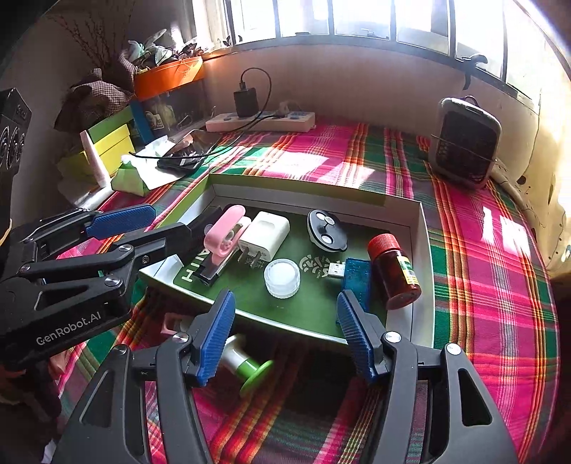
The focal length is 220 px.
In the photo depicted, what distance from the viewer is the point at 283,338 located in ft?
0.45

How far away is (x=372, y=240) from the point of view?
6.77 inches

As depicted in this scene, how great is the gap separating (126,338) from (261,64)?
62.9 cm

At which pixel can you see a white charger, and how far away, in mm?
(264, 236), 191 mm

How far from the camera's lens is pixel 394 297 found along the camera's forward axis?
136 mm

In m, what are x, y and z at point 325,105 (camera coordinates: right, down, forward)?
(0.102, -0.327, 0.461)

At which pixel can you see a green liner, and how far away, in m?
(321, 307), 0.163 m

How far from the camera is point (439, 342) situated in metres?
0.13

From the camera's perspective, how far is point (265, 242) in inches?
7.32

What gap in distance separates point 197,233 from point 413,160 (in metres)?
0.36

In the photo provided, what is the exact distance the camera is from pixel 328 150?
34.3 centimetres

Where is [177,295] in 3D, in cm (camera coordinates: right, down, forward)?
(-8.3, 4.4, 15.3)

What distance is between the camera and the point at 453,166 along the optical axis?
258 millimetres

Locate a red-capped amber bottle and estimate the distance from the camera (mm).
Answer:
[394, 271], 144 mm

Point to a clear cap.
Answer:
[283,277]

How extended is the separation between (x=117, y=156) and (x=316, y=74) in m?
0.54

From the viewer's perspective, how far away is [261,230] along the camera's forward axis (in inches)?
7.70

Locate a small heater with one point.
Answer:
(462, 139)

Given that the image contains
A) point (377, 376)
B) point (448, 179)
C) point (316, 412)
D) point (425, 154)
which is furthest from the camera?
point (425, 154)

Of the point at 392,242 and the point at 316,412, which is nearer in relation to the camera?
the point at 316,412

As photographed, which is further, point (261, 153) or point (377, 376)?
point (261, 153)

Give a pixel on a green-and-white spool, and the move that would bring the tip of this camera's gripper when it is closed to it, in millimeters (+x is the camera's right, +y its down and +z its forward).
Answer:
(246,364), offset (-24, 40, -11)

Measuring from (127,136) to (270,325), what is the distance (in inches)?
23.84
